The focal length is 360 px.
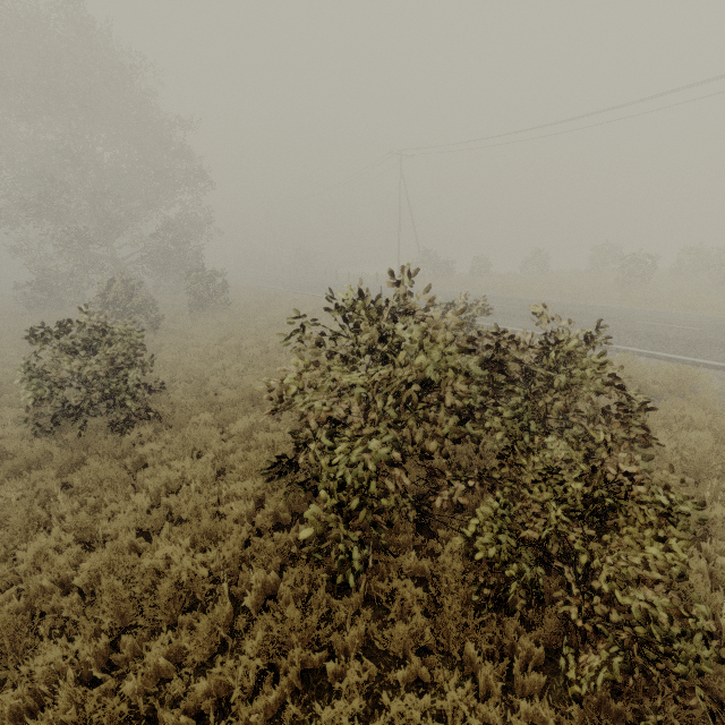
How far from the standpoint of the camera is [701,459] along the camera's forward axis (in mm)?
6480

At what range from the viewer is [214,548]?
4.89 m

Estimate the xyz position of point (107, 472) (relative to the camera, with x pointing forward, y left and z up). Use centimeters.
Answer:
(642, 453, -196)

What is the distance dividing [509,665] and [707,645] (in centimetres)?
181

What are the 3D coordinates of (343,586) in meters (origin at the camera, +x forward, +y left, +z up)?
(4.73, 0.24, -2.92)

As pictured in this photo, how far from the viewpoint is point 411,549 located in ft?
17.0

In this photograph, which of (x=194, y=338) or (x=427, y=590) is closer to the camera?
(x=427, y=590)

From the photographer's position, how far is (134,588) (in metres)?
4.25

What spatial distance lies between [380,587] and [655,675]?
2.53m

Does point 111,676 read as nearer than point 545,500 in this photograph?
No

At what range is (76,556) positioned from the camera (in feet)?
17.9

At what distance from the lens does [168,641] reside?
396cm

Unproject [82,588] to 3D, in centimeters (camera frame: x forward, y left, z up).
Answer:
(468, 362, -292)

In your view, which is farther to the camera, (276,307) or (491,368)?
(276,307)

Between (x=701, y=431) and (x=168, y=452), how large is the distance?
10.8 metres

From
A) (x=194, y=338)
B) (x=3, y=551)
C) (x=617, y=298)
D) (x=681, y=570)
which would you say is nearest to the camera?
(x=681, y=570)

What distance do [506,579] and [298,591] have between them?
8.48ft

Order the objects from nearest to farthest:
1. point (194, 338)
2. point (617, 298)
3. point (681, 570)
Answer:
1. point (681, 570)
2. point (194, 338)
3. point (617, 298)

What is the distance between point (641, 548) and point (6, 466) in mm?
10013

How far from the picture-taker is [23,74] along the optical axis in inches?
781

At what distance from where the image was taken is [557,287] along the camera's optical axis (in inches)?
975

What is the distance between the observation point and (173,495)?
6156 millimetres

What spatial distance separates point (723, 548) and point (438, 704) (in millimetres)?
4362
